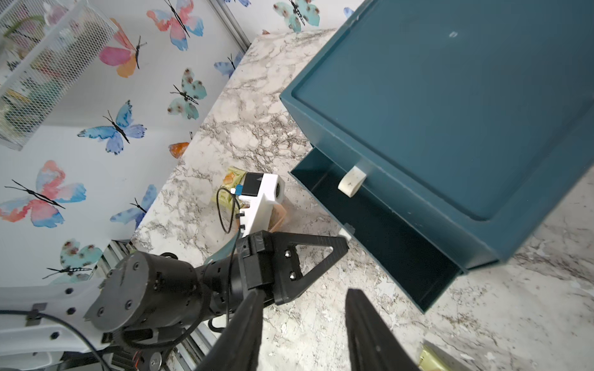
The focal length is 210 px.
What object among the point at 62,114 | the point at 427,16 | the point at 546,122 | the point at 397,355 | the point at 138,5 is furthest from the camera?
the point at 138,5

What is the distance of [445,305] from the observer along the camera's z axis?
0.864 ft

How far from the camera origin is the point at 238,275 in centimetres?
21.6

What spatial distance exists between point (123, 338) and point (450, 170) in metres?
0.247

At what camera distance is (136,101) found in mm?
590

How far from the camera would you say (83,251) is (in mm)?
590

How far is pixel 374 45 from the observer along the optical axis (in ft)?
0.556

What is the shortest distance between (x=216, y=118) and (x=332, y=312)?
1.856 ft

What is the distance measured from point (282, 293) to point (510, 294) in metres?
0.261

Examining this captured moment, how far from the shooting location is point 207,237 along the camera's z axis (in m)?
0.479

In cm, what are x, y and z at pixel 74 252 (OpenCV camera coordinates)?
(-59.2, 16.7, 57.5)

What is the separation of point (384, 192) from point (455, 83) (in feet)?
0.250

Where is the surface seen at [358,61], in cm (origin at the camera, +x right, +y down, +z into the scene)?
(5.0, -9.4, 17.1)

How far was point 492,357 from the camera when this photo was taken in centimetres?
23.1

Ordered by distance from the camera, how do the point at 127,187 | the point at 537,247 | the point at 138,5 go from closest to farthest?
the point at 537,247 < the point at 138,5 < the point at 127,187

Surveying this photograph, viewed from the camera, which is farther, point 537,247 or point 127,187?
point 127,187

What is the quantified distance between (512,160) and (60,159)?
0.777 m

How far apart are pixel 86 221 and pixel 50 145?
0.198m

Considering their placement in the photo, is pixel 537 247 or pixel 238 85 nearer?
pixel 537 247

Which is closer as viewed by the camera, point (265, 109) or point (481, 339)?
point (481, 339)

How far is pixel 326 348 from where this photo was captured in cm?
30.1

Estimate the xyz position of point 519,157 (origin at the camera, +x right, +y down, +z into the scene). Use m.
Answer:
(0.108, -0.013, 0.102)

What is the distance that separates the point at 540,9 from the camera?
4.84 inches
